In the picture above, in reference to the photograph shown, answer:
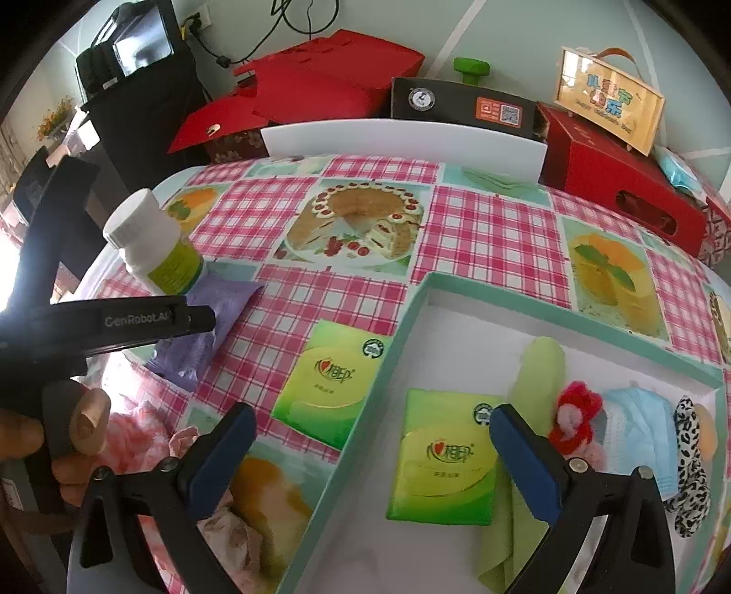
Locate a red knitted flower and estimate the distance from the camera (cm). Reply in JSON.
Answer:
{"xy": [574, 412], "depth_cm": 9.7}

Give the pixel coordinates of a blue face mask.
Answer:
(639,419)

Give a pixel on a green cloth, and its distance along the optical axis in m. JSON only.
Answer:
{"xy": [535, 379], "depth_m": 0.126}

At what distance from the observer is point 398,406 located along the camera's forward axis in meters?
0.14

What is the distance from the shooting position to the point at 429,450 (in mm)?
109

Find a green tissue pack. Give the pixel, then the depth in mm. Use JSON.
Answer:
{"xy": [442, 461], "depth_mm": 105}

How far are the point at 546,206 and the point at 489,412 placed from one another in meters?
0.21

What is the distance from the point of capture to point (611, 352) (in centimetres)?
13.2

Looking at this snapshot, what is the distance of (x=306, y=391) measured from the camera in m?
0.13

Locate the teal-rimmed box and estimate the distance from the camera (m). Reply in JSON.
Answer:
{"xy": [402, 331], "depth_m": 0.142}

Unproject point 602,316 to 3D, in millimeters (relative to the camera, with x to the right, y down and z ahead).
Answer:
(172, -4, 156)

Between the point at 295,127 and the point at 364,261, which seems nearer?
the point at 364,261

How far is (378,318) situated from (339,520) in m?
0.12

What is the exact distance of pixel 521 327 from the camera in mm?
154

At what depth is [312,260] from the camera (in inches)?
8.21

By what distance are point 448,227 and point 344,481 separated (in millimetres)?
194

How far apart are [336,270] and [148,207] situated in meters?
0.15

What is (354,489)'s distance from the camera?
123 mm

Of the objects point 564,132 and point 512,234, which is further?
point 564,132

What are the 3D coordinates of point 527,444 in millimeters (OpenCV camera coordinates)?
(52, 40, 75)

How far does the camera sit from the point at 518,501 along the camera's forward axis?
96 millimetres

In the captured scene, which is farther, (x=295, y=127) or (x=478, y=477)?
(x=295, y=127)
